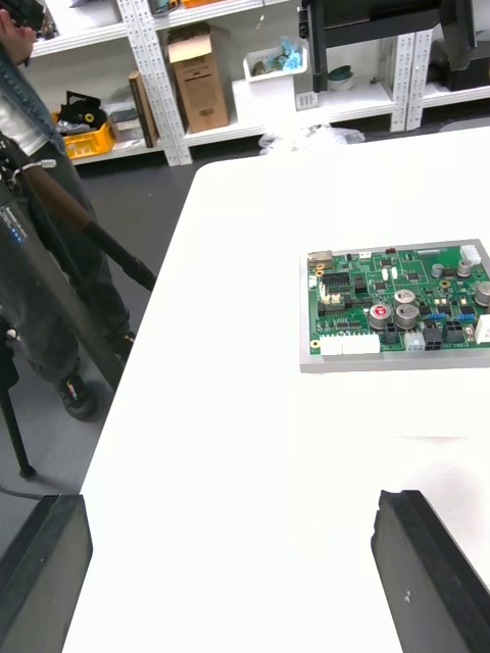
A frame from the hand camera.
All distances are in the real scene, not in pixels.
distance between the point at (428,392) and the point at (414,611): 0.283 m
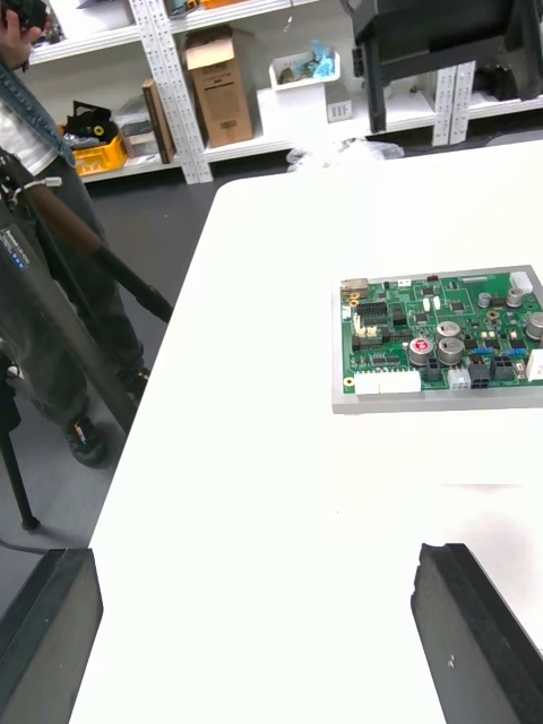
distance between the point at (464,272) and the point at (457,588): 0.408 m
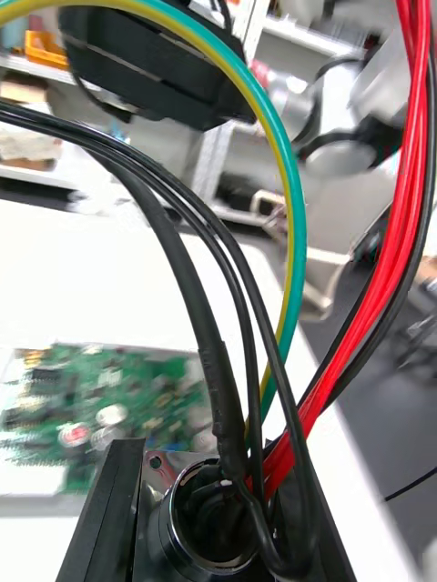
distance between the point at (304,352) and the point at (218,300): 0.186 m
